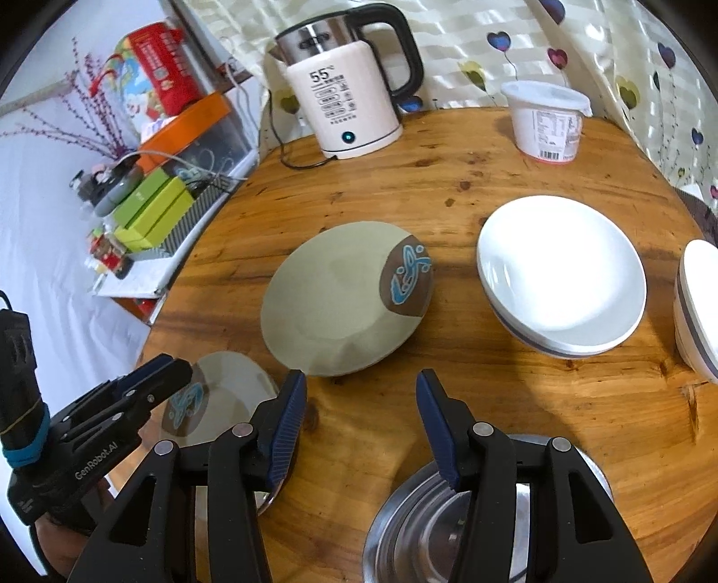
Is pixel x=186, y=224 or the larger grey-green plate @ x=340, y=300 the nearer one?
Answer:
larger grey-green plate @ x=340, y=300
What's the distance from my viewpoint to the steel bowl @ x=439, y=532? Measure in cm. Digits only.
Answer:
10.8
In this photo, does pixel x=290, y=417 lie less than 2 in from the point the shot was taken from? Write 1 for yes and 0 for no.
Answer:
0
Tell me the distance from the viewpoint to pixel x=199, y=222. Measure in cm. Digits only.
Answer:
49.2
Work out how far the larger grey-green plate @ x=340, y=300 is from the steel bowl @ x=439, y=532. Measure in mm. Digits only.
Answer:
186
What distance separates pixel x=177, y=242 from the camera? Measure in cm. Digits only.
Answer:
45.2
